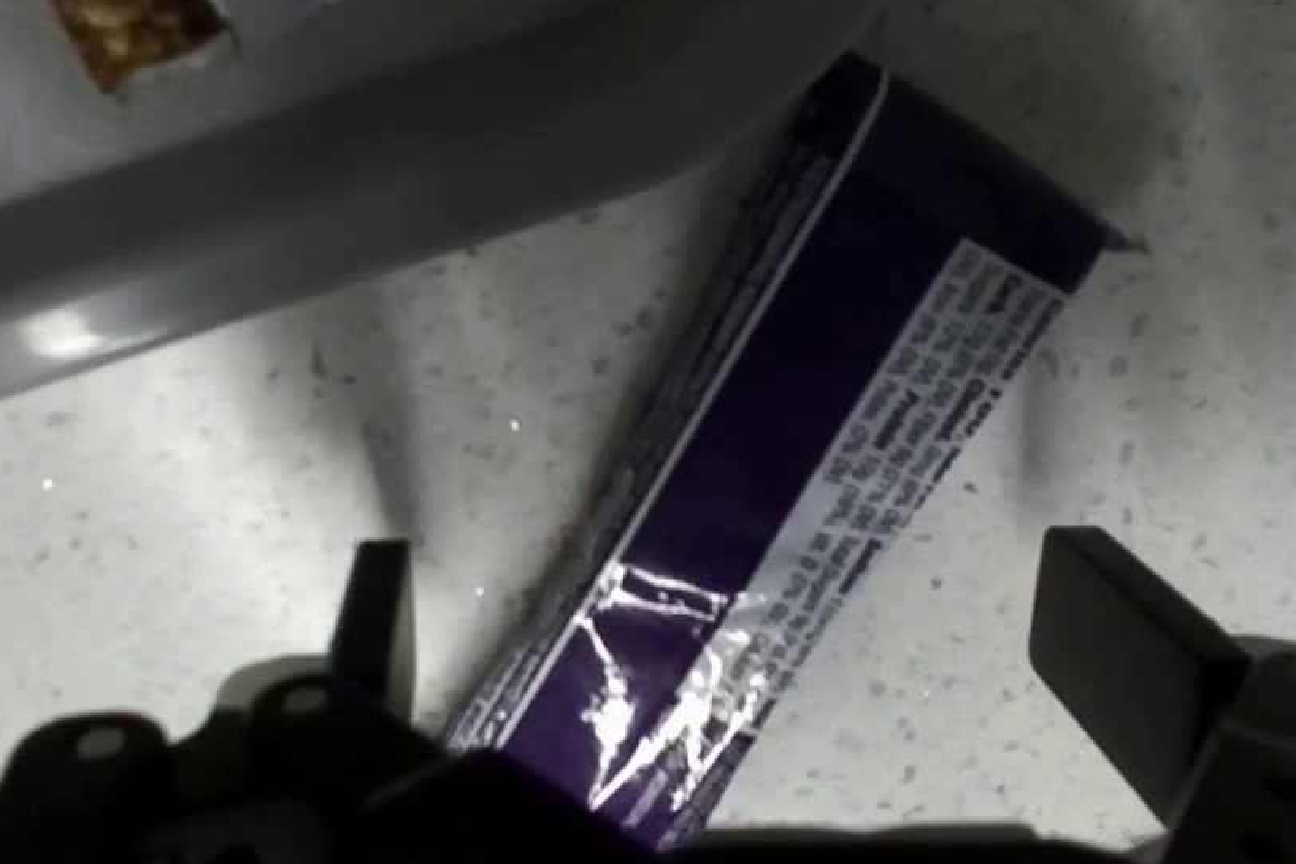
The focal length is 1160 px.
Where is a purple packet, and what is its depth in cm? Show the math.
Pixel: (916, 249)
Edges: (649, 396), (884, 549)
Apparent span = √((884 - 649)² + (549 - 396)²) = 280 px
Physical span ≈ 3.6 cm
Distance from the camera = focal length · physical span / apparent span = 1160 · 3.6 / 280 = 14.9 cm
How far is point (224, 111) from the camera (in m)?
0.142
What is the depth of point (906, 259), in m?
0.140
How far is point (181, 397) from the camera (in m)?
0.160
